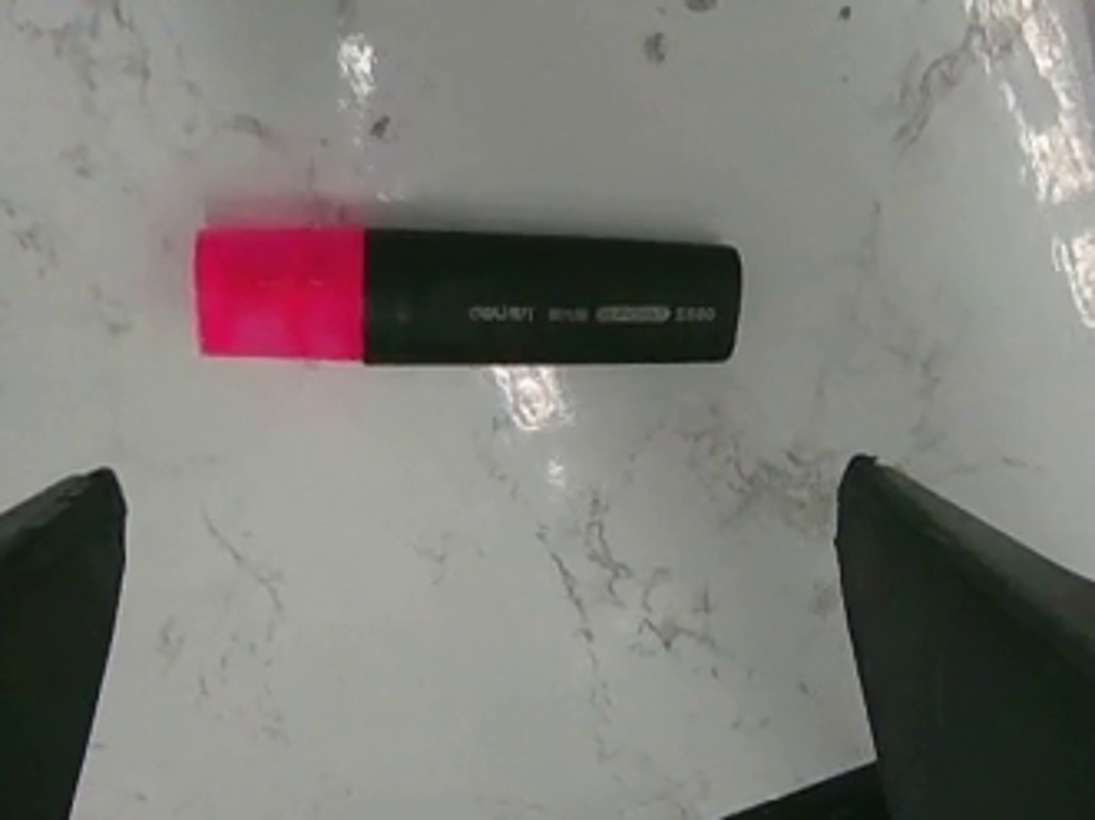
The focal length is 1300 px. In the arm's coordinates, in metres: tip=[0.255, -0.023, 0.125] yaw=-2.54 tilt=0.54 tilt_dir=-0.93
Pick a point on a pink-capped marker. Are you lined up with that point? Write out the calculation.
Pink-capped marker: at (471, 299)
Where the gripper would land: (491, 242)
Offset right in the picture ≈ -0.004 m
Offset up in the picture ≈ -0.009 m
Picture right, in the arm's axes = (cos(yaw), sin(yaw)) = (cos(-2.54), sin(-2.54)) = (-0.824, -0.566)
Picture up, in the arm's axes = (-sin(yaw), cos(yaw)) = (0.566, -0.824)
Move = offset right × picture right + offset up × picture up = -0.004 × (-0.824, -0.566) + (-0.009) × (0.566, -0.824) = (-0.002, 0.010) m
Target = tip + move = (0.255, -0.023) + (-0.002, 0.010) = (0.253, -0.013) m
Length of the move = √((-0.002)² + 0.010²) = 0.010 m
Lined up (within 0.02 m)? 0.010 < 0.02, so yes
